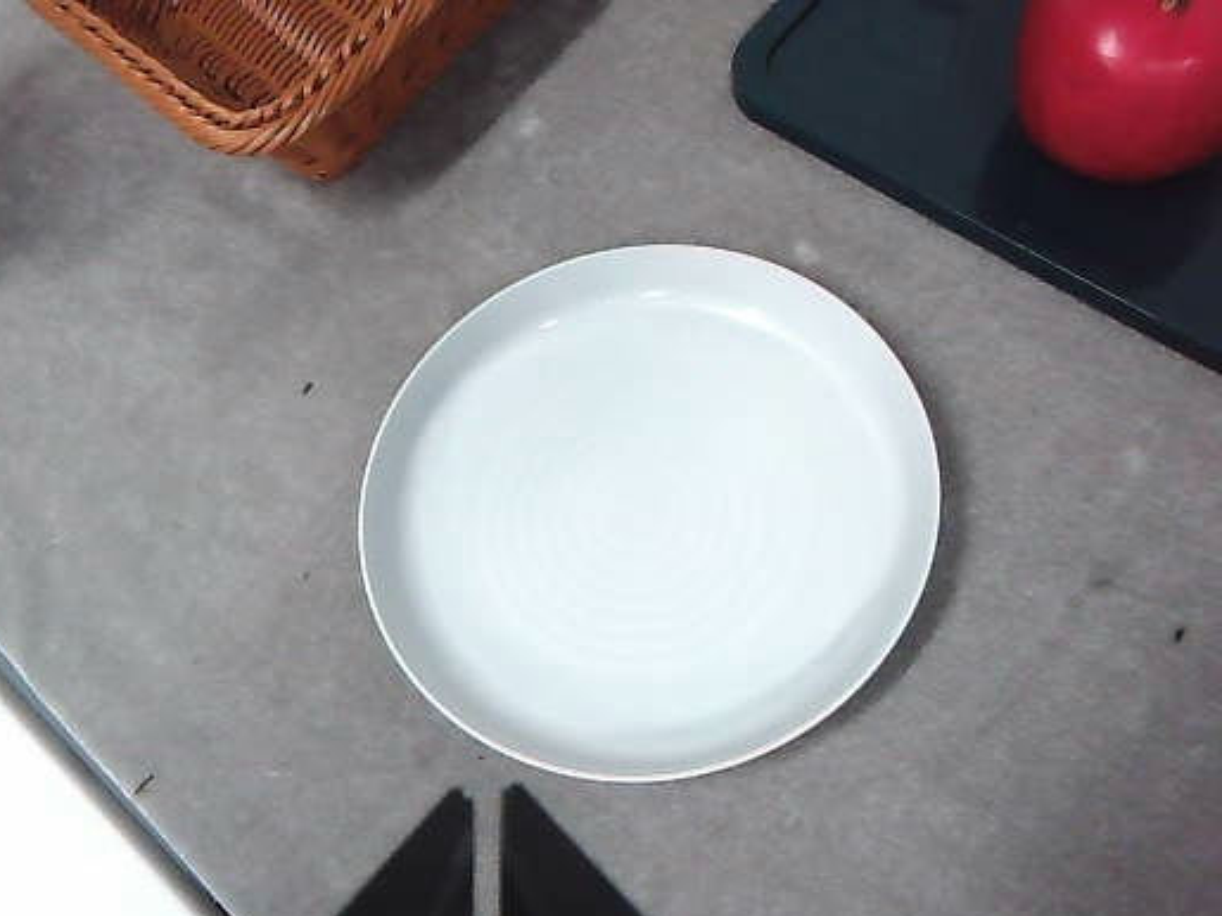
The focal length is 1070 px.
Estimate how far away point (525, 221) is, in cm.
41.4
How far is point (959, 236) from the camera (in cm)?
36.5
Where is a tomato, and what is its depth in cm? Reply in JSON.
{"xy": [1123, 81], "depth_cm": 30.4}
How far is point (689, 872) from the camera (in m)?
0.322
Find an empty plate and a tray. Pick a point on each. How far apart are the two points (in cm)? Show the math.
Empty plate: at (414, 478), depth ≈ 38.1 cm
Tray: at (890, 98), depth ≈ 38.5 cm
Gap in the image plane ≈ 21.8 cm
Depth gap = 38.5 - 38.1 = 0.4 cm
Total distance = √(gap in the image plane² + depth gap²) = √(21.8² + 0.4²) = 21.8 cm
